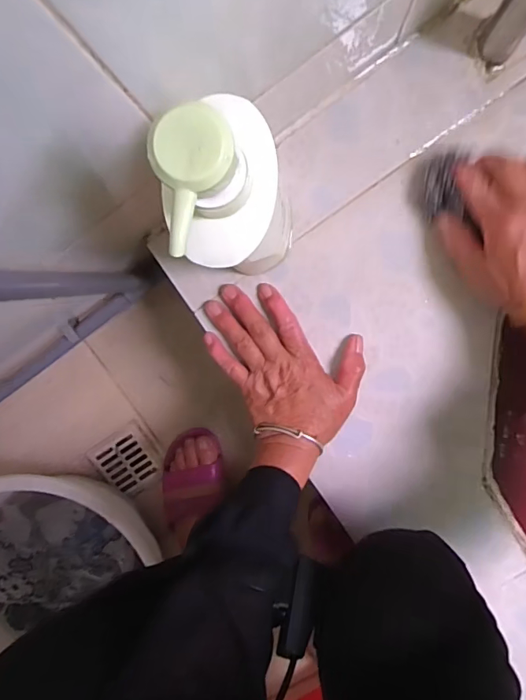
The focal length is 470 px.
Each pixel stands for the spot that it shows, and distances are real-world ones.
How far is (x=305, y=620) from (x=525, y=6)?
1.552 ft

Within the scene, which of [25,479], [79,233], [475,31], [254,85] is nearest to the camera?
[254,85]

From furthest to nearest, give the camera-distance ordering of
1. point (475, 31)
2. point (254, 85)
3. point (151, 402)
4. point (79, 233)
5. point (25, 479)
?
point (151, 402), point (25, 479), point (475, 31), point (79, 233), point (254, 85)

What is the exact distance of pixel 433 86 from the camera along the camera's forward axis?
0.411 meters

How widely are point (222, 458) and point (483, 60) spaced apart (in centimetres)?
54.9

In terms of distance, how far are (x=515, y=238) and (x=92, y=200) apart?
31.1 cm

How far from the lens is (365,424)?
0.463 m

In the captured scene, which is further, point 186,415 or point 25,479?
point 186,415

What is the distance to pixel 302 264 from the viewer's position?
443 millimetres

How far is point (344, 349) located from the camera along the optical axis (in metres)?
0.446

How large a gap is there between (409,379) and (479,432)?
0.283 ft

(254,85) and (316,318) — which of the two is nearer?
(254,85)

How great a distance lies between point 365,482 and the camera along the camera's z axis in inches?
18.44

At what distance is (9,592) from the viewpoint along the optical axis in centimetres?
64.7

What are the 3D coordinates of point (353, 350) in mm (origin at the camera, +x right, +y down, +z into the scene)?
(85, 0, 438)

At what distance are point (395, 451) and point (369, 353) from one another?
102 mm

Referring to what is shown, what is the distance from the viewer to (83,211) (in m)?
0.320

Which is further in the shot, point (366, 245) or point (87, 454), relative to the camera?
point (87, 454)

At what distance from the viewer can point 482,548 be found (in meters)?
0.471

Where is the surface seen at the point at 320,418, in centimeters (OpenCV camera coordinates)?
(5.2, 6.2, 42.9)

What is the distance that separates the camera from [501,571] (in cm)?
47.4

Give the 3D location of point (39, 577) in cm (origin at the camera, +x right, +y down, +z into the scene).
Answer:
(-31.3, 32.0, 65.7)

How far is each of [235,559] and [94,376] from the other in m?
0.436
